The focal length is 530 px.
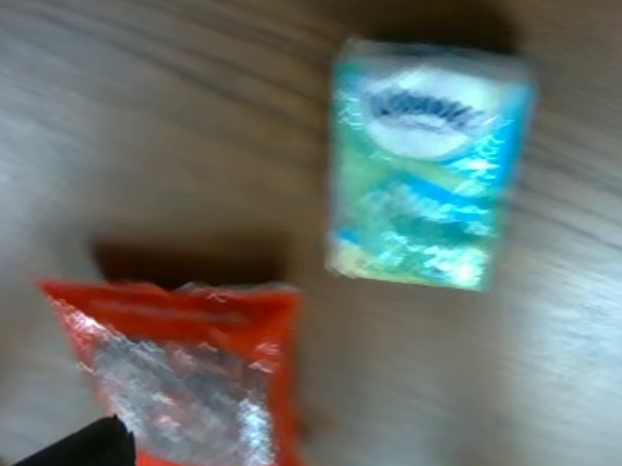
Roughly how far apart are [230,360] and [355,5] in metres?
0.140

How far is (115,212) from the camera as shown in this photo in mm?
229

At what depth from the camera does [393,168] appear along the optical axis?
0.516 feet

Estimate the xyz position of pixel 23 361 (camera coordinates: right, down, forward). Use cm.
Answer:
(-14.9, 6.8, 30.0)

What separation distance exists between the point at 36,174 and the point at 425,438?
212 millimetres

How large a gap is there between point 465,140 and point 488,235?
0.036 m

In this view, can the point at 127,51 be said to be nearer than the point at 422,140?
No

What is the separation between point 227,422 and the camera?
0.238 meters

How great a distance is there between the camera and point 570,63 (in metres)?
0.153

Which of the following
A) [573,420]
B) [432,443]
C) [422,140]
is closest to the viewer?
[422,140]

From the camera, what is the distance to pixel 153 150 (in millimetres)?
208

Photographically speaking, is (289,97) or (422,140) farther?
(289,97)

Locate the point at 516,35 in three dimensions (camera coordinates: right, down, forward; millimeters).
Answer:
(61, -59, 153)

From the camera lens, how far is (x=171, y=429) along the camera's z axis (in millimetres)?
248

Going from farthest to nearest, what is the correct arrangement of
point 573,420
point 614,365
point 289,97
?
point 573,420
point 614,365
point 289,97

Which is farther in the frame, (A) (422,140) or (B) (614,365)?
(B) (614,365)

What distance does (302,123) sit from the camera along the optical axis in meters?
0.187

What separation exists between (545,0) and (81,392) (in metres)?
0.292

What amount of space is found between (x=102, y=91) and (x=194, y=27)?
0.044 metres

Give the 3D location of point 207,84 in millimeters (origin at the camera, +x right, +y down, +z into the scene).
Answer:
(-34, -50, 188)

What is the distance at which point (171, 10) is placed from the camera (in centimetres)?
17.8

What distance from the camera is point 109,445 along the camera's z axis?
9.1 centimetres
